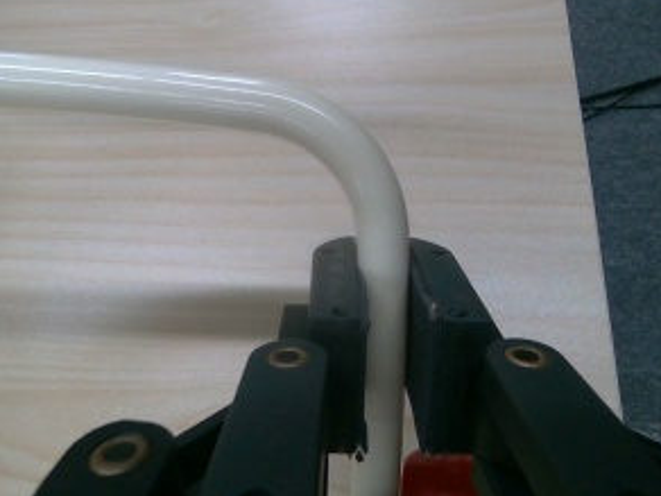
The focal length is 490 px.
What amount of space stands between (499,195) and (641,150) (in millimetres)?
913

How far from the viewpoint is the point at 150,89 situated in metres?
0.083

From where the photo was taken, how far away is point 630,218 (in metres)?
0.861

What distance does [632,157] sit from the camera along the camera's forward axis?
2.948ft

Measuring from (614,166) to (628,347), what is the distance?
33.1 centimetres

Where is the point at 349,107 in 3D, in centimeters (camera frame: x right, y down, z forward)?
(0.7, -5.4, 18.8)

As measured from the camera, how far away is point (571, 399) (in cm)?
6.1

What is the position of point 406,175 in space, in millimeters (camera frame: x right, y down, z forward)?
(27, -26, 174)

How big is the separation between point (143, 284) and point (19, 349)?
47 mm

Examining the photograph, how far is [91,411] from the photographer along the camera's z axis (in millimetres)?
157

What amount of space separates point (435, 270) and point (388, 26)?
14.7 centimetres

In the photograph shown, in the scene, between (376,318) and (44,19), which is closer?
(376,318)

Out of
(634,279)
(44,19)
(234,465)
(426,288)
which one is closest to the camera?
(234,465)

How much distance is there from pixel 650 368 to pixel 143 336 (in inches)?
33.68

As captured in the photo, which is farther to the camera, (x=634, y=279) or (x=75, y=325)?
(x=634, y=279)

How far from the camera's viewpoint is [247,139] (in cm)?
18.8

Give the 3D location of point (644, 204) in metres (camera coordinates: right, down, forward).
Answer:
(0.557, -0.077, 0.866)

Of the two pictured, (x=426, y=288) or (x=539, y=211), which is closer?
(x=426, y=288)

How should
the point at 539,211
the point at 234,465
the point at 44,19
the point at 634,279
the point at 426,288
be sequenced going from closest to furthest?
the point at 234,465 → the point at 426,288 → the point at 539,211 → the point at 44,19 → the point at 634,279

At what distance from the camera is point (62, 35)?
8.65 inches

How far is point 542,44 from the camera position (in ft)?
0.618

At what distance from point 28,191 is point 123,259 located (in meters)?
0.053

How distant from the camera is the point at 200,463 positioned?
0.201 ft
